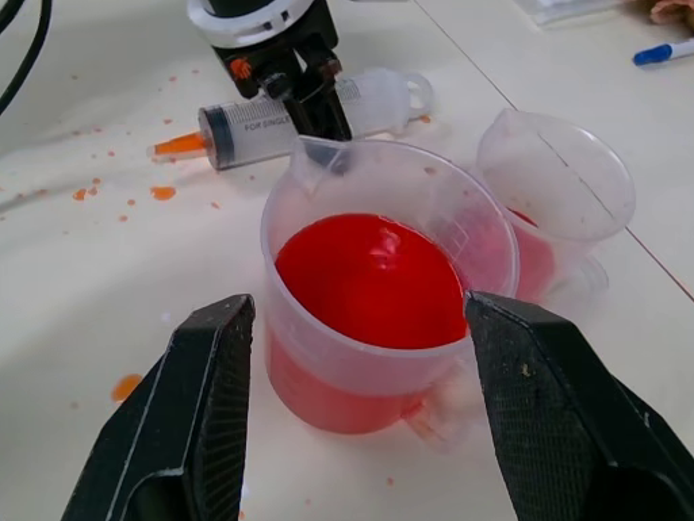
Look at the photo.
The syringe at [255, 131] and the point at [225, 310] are 25.5 cm apart.
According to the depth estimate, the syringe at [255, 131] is 32.3 cm from the camera.
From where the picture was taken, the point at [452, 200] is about 22.9 cm away.
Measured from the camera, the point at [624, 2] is 51.7 cm away.
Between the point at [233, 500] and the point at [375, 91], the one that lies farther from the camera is the point at [375, 91].
